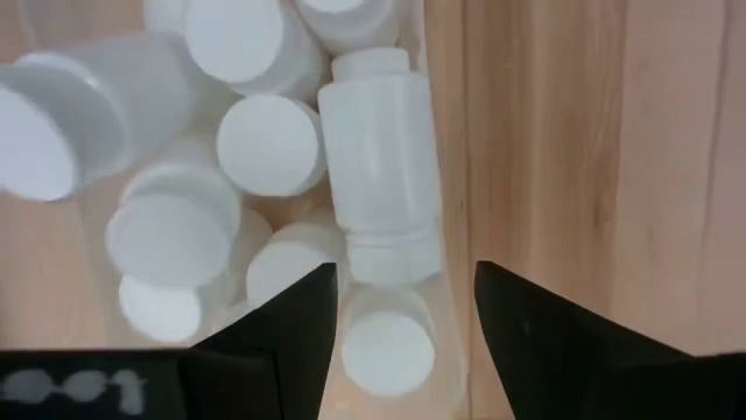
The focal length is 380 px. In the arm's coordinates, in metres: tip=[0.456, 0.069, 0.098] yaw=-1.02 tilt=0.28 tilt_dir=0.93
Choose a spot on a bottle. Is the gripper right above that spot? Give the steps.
Bottle: at (374, 103)
Going straight down, the gripper lands at: (412, 259)
Error right in the picture ≈ -0.011 m
Error up in the picture ≈ 0.054 m
Picture right, in the arm's axes = (cos(yaw), sin(yaw)) = (cos(-1.02), sin(-1.02)) = (0.523, -0.852)
Picture up, in the arm's axes = (-sin(yaw), cos(yaw)) = (0.852, 0.523)
Move = error right × picture right + error up × picture up = -0.011 × (0.523, -0.852) + 0.054 × (0.852, 0.523) = (0.040, 0.038) m
Target = tip + move = (0.456, 0.069) + (0.040, 0.038) = (0.496, 0.107) m
Length of the move = √(0.040² + 0.038²) = 0.055 m
Lined up (within 0.02 m)? 0.055 ≥ 0.02, so no
